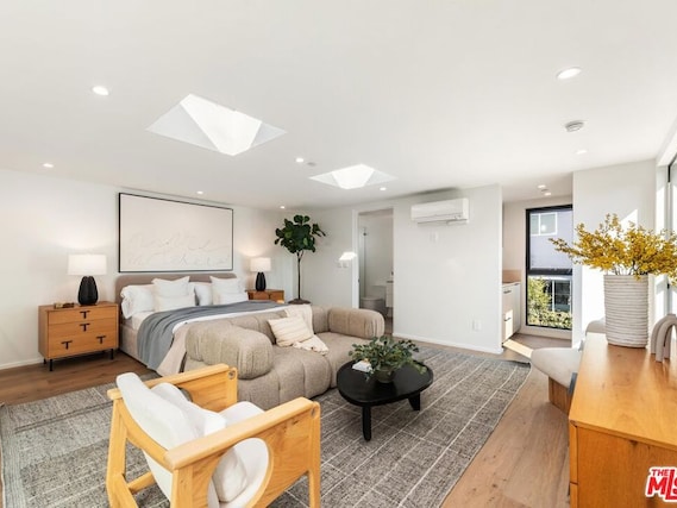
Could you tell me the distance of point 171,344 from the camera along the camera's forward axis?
3057 millimetres

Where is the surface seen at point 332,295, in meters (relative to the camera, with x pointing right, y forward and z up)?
(-0.14, 6.26, -0.82)

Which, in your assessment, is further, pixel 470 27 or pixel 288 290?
pixel 288 290

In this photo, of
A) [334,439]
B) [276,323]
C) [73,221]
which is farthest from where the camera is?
[73,221]

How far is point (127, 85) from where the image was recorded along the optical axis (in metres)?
1.82

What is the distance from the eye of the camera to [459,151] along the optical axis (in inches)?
122

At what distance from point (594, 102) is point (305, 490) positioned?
9.77 feet

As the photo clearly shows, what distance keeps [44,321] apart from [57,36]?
339cm

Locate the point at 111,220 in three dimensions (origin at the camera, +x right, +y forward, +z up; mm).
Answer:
(-3156, 4218, 460)

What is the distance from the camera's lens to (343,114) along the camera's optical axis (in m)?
2.27

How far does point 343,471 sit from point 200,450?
3.69 feet

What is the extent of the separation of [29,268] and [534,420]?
5.43m

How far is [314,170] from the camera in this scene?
12.0 feet

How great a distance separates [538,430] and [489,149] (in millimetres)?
2356

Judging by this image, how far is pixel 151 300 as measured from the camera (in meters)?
4.13

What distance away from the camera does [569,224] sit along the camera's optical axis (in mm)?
5322

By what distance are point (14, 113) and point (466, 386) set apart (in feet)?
14.2

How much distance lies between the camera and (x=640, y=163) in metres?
3.49

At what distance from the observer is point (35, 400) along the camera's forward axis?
8.75ft

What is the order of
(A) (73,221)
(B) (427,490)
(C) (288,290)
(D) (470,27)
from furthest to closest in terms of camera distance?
(C) (288,290)
(A) (73,221)
(B) (427,490)
(D) (470,27)

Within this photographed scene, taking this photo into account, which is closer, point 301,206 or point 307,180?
point 307,180

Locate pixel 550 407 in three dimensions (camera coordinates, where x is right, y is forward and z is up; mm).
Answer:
(1759, 2745, -1283)

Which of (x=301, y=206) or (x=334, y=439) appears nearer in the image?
(x=334, y=439)
